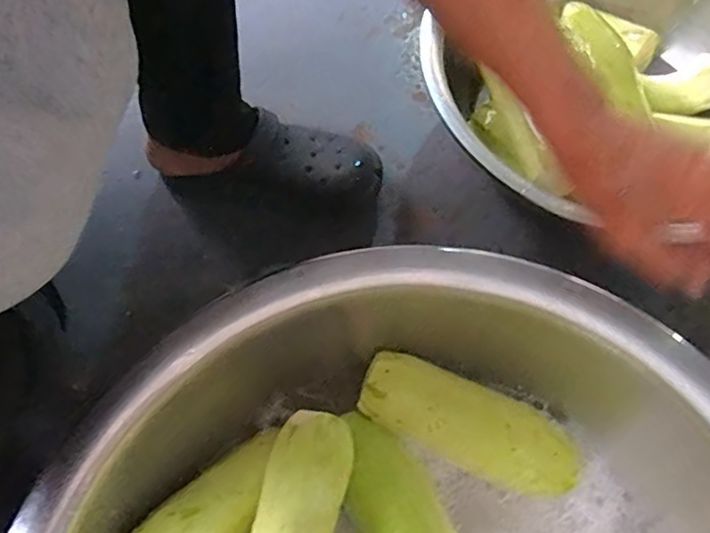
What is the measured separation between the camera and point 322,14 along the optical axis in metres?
0.740

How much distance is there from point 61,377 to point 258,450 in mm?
164

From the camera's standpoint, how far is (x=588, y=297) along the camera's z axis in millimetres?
396

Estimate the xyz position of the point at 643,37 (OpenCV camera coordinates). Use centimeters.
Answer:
(32.8, -26.0, 63.6)

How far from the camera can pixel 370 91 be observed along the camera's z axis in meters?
0.709

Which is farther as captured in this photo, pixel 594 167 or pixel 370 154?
pixel 370 154

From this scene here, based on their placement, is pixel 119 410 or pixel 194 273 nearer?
pixel 119 410

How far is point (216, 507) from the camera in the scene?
422mm

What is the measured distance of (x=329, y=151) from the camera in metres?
0.587

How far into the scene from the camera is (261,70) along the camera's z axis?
773 millimetres

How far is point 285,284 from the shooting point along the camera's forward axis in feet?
1.325

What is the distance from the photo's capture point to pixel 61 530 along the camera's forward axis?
1.203 feet

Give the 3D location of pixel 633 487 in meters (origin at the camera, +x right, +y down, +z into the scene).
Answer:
(0.224, 0.177, 0.448)

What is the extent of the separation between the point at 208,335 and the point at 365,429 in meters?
0.159

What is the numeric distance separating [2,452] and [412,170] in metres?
0.458

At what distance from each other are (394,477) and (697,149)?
318mm

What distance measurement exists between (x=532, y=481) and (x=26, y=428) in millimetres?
381

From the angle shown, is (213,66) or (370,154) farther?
(370,154)

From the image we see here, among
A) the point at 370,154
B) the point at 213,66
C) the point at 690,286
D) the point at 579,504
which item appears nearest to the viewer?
the point at 690,286

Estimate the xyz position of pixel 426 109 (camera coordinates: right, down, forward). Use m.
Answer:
(0.085, -0.187, 0.667)

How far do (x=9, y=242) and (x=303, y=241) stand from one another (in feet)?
1.349

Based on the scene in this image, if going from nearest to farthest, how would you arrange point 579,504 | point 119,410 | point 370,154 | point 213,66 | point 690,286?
point 690,286
point 119,410
point 579,504
point 213,66
point 370,154

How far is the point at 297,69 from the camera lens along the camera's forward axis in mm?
760
